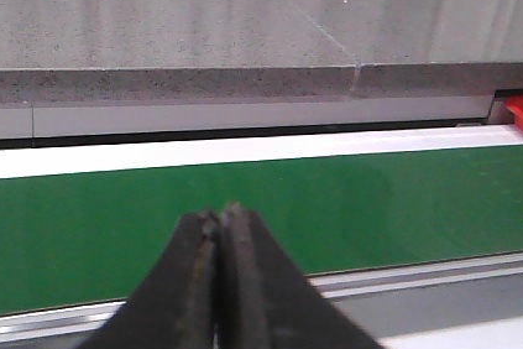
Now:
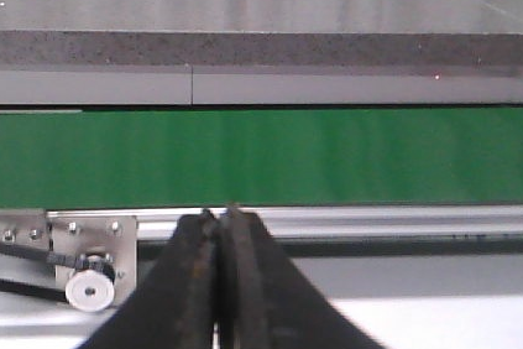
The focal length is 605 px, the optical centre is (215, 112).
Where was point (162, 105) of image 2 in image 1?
[1, 140]
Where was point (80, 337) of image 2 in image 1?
out of view
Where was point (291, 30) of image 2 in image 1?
[132, 65]
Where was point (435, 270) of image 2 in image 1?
hidden
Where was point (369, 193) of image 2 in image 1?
hidden
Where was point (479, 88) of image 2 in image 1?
[307, 113]
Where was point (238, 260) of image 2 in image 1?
on the gripper
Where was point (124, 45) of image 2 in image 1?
out of view
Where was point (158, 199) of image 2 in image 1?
out of view
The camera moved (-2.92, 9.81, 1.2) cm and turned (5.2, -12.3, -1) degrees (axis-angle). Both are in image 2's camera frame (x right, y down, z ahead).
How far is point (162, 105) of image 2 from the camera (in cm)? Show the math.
In image 1: (1, 140)
Lens distortion: small
Corrected for the turn = (1, 140) rotated by (-5.2, 12.3, 1) degrees = (137, 190)
Shift in y = 190 - 105 = 85 px
Pixels from centre = 190 - 112 = 78 px
Depth = (focal length · move down - pixels from centre · move ahead) / shift = (605 · 9.81 - 78 · 1.2) / 85 = (5935.05 - 93.6) / 85 = 5841.45 / 85 = 68.7 cm
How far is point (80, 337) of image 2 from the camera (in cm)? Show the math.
In image 1: out of view, so can't triangulate
Depth ≈ 36.0 cm
